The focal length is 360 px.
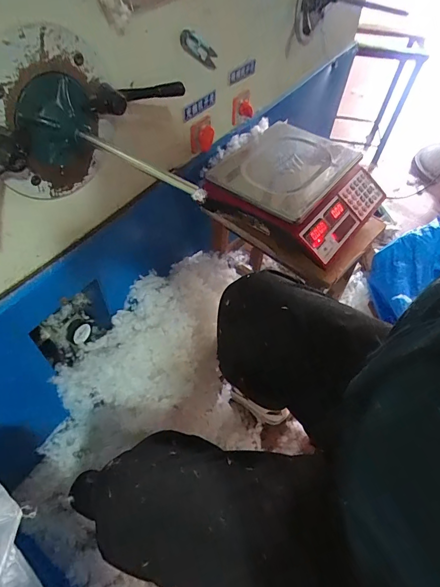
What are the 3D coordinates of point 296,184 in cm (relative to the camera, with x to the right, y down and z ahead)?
(15.4, -22.1, 72.4)

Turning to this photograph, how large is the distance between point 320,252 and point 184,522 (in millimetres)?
505

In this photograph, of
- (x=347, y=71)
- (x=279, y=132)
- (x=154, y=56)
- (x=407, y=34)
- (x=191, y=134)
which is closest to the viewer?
(x=154, y=56)

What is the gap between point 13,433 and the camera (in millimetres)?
674

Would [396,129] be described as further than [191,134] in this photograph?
Yes

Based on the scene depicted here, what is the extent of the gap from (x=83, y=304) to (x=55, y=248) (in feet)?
0.74

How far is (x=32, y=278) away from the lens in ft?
1.77

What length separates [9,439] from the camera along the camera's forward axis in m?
0.68

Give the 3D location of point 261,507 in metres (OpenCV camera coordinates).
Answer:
(0.045, 0.231, 0.386)

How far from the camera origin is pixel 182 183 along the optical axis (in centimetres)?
39.0

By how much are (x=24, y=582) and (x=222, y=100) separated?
2.731ft

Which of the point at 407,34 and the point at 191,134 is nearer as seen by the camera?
the point at 191,134

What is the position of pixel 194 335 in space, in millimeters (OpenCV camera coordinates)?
(-54, 89, 761)

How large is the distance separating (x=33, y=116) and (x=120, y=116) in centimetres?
12.9

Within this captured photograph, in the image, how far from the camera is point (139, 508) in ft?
1.26

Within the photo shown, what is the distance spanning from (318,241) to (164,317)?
339mm

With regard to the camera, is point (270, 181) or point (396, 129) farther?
point (396, 129)

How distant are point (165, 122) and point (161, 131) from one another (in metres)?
0.02

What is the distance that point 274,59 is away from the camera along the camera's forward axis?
0.83 metres

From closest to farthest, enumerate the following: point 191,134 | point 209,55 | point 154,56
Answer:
point 154,56, point 209,55, point 191,134

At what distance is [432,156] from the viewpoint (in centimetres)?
168.7

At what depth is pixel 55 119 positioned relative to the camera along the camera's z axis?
42.3 cm

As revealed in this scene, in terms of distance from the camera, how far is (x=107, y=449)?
74.7 centimetres
